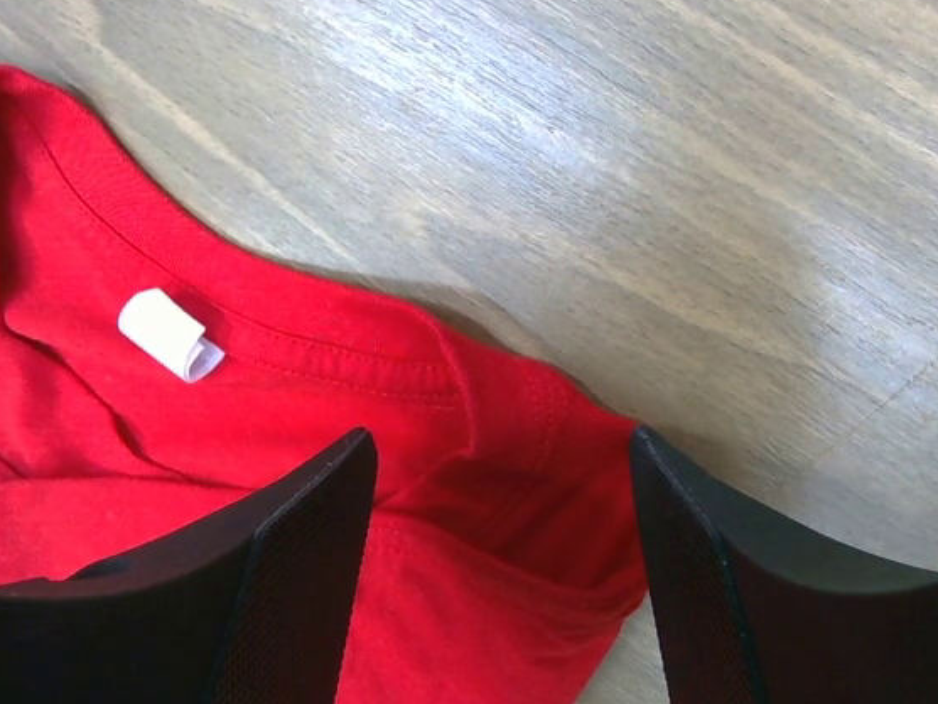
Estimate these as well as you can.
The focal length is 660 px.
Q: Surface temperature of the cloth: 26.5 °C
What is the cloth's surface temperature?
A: 26.5 °C
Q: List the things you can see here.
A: Red fabric, a curled white tag, a wooden surface, two dark gripper fingers
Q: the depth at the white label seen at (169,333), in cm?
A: about 17.4 cm
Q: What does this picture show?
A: A piece of red fabric with stitched seams and a small curled white tag lies on a wooden surface, with two dark gripper fingers reaching over it.
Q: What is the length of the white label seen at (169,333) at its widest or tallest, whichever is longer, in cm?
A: about 2.9 cm
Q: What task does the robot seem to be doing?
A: It seems to be handling a piece of red cloth, perhaps to fold or straighten it.
